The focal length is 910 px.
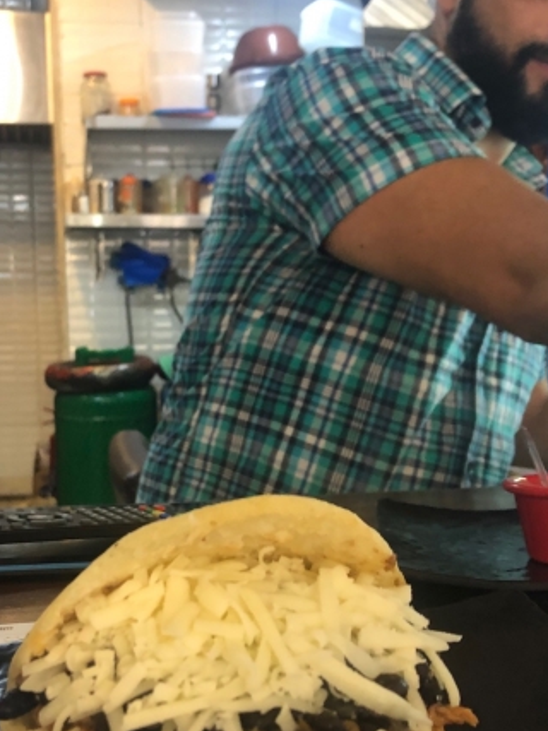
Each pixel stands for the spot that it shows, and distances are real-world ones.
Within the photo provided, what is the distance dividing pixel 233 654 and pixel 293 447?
0.78m

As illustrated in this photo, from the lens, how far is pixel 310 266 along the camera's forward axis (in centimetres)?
128

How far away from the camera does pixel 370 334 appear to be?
1253 millimetres

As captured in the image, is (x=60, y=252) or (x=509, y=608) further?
(x=60, y=252)

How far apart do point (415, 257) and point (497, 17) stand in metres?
0.54

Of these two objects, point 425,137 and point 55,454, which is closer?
point 425,137

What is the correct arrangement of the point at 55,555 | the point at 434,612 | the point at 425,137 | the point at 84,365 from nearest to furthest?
the point at 434,612, the point at 55,555, the point at 425,137, the point at 84,365

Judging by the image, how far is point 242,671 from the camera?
1.49 ft

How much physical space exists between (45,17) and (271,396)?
3213mm

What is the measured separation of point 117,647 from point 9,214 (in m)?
4.39

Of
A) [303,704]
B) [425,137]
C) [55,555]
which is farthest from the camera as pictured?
[425,137]

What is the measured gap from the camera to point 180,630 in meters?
0.47

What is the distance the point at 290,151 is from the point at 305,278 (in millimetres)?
184

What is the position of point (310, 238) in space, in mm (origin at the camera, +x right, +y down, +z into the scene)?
(47, -164, 1181)

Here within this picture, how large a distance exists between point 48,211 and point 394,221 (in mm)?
3832

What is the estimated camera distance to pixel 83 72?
372cm

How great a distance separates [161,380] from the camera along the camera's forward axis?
365cm

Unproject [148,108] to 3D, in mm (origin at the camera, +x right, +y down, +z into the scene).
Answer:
(-522, -1062, 3741)

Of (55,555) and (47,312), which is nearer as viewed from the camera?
(55,555)

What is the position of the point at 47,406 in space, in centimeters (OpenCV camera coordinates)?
(-116, 21, 457)

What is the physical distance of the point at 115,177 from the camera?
12.6 feet

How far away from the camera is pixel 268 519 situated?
0.55 metres

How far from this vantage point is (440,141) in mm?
1069
